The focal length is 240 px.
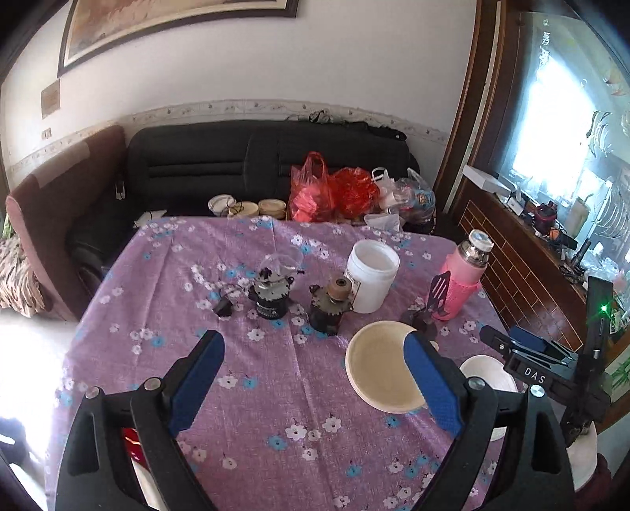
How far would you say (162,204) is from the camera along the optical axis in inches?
46.30

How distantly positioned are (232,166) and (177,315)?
42.20 inches

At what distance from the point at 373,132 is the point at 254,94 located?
2.504 ft

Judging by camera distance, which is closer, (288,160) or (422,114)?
(288,160)

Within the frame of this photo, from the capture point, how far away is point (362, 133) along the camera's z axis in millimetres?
1256

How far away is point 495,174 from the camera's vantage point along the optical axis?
1.050 m

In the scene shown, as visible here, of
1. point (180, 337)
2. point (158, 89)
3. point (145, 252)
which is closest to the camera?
point (180, 337)

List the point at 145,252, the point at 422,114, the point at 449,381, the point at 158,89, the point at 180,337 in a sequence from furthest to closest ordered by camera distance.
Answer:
the point at 422,114 > the point at 158,89 > the point at 145,252 > the point at 180,337 > the point at 449,381

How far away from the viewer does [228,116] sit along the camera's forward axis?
4.018ft

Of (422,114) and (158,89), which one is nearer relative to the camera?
(158,89)

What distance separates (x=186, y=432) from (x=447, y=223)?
4.543 feet

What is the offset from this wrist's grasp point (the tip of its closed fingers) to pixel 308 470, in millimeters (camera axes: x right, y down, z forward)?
(-7, 220, 88)

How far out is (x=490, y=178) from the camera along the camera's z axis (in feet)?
3.238

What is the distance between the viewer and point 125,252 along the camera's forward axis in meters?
0.436

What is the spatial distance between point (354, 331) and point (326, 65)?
149.1 cm

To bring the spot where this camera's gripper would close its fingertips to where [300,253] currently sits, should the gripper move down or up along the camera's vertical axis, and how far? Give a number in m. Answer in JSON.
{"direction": "up", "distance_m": 0.058}

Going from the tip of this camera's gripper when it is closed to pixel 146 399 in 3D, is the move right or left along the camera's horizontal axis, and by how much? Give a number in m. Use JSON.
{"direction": "left", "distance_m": 0.057}

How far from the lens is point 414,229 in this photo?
1164 millimetres

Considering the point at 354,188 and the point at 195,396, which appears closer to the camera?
the point at 195,396

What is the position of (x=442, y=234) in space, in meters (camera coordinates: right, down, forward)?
(0.658, -0.156, 1.115)

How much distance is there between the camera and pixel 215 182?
3.911ft

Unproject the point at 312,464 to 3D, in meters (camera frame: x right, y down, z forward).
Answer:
(-0.002, 0.249, 0.225)

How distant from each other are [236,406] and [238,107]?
59.91 inches

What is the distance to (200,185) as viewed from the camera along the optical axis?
117.5 centimetres

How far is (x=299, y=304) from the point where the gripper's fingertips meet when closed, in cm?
29.1

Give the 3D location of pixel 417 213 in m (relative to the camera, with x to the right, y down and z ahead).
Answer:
(0.518, -0.258, 1.124)

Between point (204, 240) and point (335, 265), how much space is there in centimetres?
29.8
